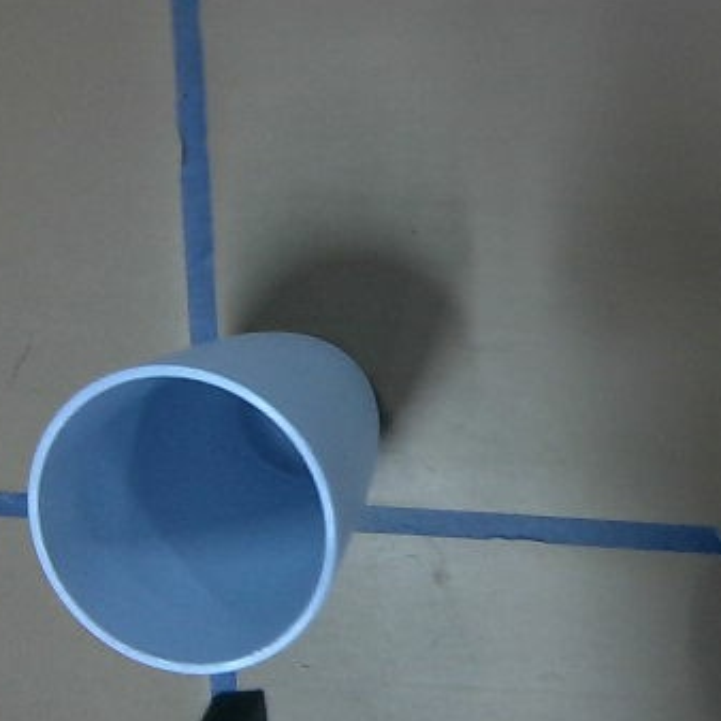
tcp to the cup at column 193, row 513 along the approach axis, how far 104 millimetres in the pointing direction.
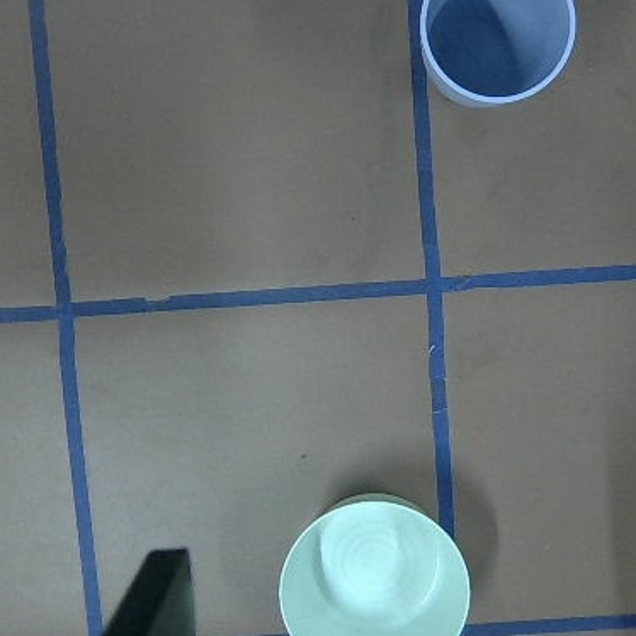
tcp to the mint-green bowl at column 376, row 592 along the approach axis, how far 359 millimetres in the pointing direction.
